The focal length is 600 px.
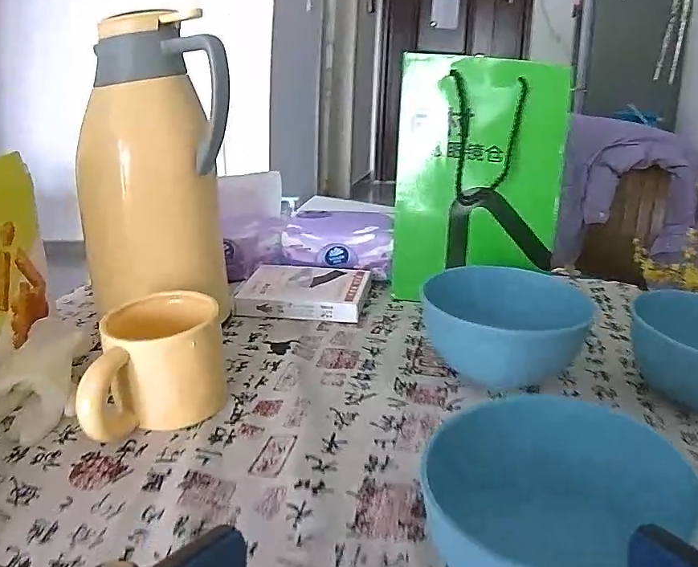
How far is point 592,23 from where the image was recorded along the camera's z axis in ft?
8.983

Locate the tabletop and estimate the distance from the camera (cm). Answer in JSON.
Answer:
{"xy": [314, 427], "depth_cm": 43.4}

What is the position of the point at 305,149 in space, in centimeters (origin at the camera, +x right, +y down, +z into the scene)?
(-26.6, -78.9, 348.0)

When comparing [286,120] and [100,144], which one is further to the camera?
[286,120]

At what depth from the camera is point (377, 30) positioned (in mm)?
4622

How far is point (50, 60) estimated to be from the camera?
117.05 inches

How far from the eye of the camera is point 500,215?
2.014 feet

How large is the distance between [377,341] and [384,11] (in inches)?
184.28

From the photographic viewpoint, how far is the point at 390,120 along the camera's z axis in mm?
4822

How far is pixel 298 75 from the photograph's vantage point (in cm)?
317.4

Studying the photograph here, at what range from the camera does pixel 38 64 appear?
300.1cm

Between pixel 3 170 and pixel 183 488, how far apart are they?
36.7 cm

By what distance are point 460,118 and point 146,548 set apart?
0.482 meters

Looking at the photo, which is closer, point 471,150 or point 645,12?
point 471,150

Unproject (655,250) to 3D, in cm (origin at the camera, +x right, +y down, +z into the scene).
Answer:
(63.4, -8.8, 114.2)

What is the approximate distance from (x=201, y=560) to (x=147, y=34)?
49.1cm

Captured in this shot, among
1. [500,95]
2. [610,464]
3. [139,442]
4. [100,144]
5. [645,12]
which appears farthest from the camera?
[645,12]

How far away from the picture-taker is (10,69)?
120.07 inches
